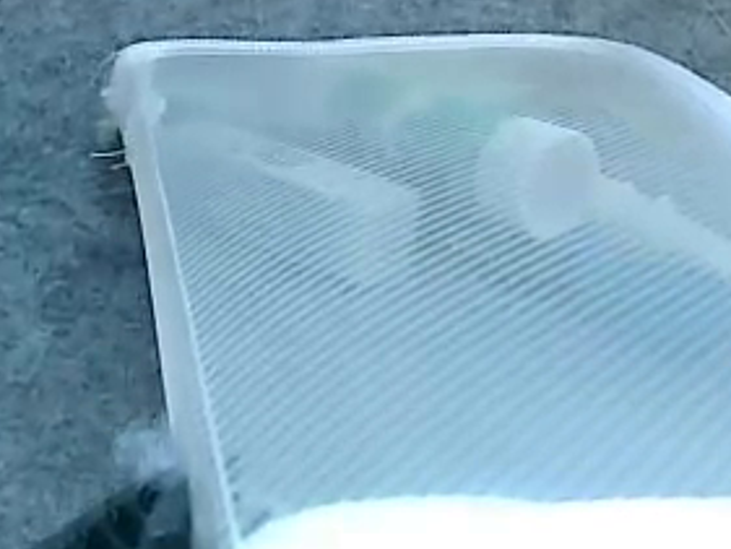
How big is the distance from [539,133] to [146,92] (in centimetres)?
9.1

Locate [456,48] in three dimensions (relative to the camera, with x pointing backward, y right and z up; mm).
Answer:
(-286, 21, 54)

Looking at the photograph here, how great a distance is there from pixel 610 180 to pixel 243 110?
0.273 ft

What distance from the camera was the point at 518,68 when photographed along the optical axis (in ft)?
0.929

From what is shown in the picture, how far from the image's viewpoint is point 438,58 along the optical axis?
28.3 centimetres

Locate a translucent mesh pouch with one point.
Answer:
(518, 355)

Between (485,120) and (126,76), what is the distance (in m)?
0.085

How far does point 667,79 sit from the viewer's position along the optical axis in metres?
0.289

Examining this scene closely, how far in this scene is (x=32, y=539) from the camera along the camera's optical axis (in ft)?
0.851

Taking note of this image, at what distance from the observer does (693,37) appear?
0.306 meters

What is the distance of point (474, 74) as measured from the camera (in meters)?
0.282

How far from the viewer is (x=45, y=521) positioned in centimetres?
26.1

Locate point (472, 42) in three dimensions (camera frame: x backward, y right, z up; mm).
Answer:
(-288, 25, 55)

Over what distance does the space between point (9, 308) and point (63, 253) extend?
0.061 feet

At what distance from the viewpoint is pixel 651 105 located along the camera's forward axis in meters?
0.283
